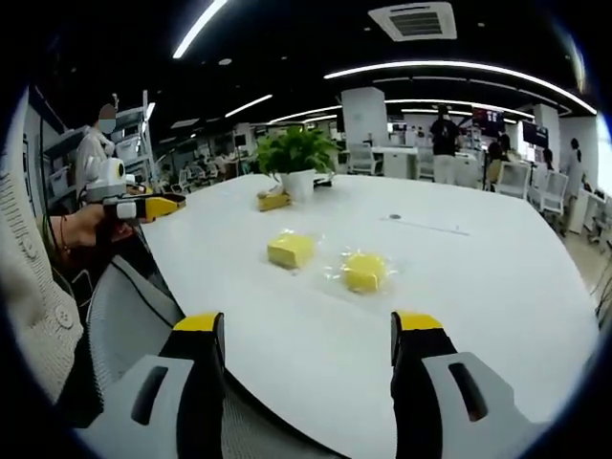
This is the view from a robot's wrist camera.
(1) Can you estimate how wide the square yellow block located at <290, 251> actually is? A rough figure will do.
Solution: 104mm
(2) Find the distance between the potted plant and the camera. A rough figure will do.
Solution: 762mm
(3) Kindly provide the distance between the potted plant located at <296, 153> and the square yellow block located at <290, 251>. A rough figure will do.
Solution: 480mm
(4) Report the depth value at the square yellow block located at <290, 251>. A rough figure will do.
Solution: 423mm
